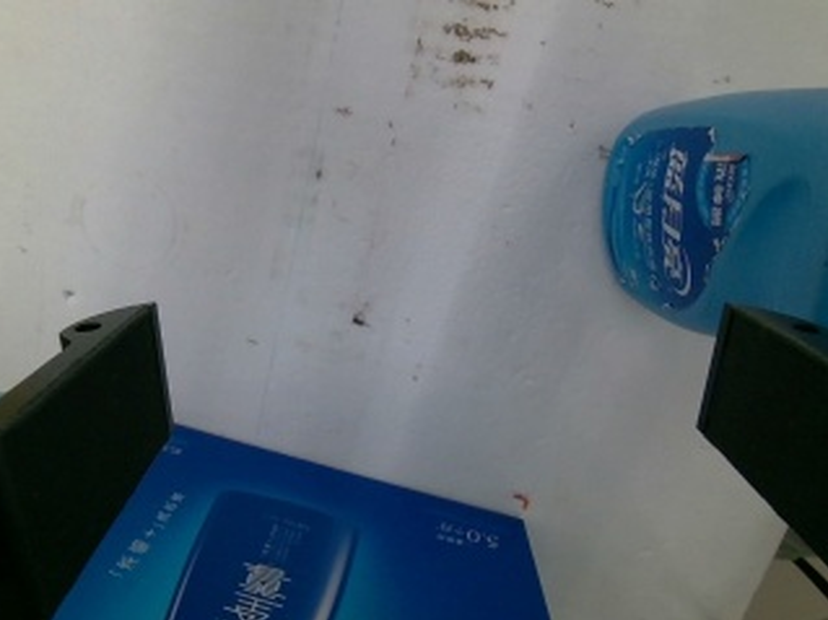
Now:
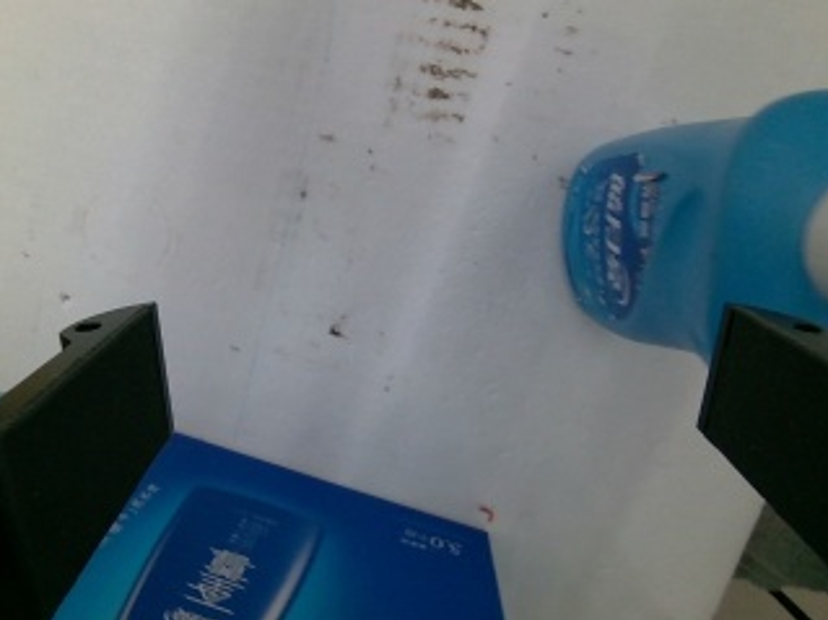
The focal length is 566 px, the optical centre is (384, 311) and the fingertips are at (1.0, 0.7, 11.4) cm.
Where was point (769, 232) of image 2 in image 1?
out of view
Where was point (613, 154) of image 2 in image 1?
[671, 125]
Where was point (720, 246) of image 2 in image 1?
out of view
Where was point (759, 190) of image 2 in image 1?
out of view
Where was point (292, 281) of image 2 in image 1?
[310, 268]
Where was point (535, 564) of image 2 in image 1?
[572, 549]
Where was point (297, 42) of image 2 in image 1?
[305, 3]
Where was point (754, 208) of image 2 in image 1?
out of view
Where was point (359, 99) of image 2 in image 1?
[376, 67]
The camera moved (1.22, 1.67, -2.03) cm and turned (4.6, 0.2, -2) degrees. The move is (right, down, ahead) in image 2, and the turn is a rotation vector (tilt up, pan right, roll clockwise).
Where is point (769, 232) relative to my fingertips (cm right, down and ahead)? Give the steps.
In image 1: out of view, so can't triangulate
Estimated depth ≈ 12.9 cm
Right of the camera = (x − centre x) × depth ÷ focal length = (769 − 384) × 12.9 ÷ 566 = 8.8 cm
Down from the camera = (y − centre y) × depth ÷ focal length = (232 − 311) × 12.9 ÷ 566 = -1.8 cm
From the fingertips = (right, down, depth) − fingertips = (8.8, -1.8, 12.9) − (1.0, 0.7, 11.4) = (7.8, -2.5, 1.5) cm
Is that point where the fingertips would close? no
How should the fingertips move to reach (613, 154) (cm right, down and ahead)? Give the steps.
In image 1: (671, 125)
Lens distortion: small
Without the rotation = (671, 125) rotated by (-4.6, -0.2, 2) degrees = (668, 184)
Parallax in x = 668 − 613 = 55 px
Pixels from centre = 668 − 384 = 284 px
Depth = (focal length × move right − pixels from centre × move ahead) ÷ parallax = (566 × 1.22 − 284 × (-2.03)) ÷ 55 = (690.52 − (-576.52)) ÷ 55 = 1267.04 ÷ 55 = 23.0 cm
Right of the camera = (x − centre x) × depth ÷ focal length = (613 − 384) × 23.0 ÷ 566 = 9.3 cm
Down from the camera = (y − centre y) × depth ÷ focal length = (154 − 311) × 23.0 ÷ 566 = -6.4 cm
From the fingertips = (right, down, depth) − fingertips = (9.3, -6.4, 23.0) − (1.0, 0.7, 11.4) = (8.3, -7.1, 11.6) cm
Is that point where the fingertips would close? no
